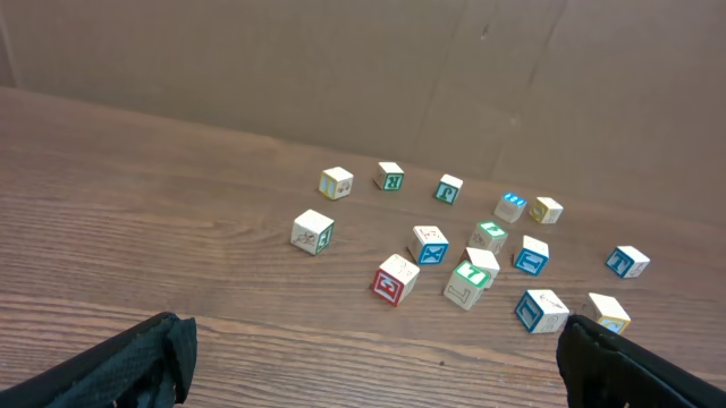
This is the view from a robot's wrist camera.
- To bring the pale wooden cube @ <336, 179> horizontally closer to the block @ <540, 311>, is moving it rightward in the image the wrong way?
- No.
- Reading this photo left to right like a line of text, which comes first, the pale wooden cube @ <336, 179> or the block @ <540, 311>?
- The pale wooden cube.
